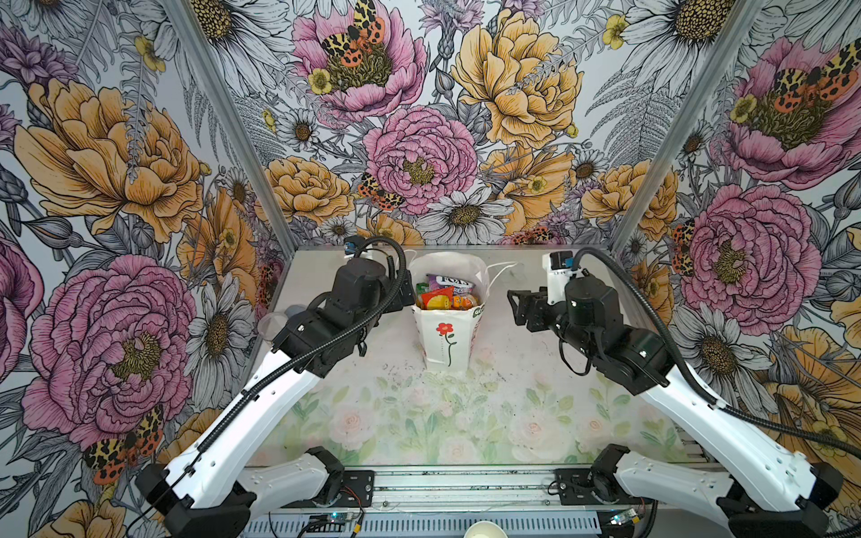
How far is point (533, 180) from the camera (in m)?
1.067
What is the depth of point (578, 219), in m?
1.195
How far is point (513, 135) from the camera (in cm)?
95.7
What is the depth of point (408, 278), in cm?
60.8
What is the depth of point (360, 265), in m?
0.487
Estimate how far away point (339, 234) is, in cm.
122.4
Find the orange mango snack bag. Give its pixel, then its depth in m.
(459, 302), 0.826 m
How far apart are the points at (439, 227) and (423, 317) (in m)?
0.521
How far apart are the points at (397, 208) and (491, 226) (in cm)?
33.4
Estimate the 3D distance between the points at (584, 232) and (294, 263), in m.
1.036
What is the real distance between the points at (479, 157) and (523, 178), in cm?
16.2
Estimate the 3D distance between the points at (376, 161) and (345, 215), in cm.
24.2
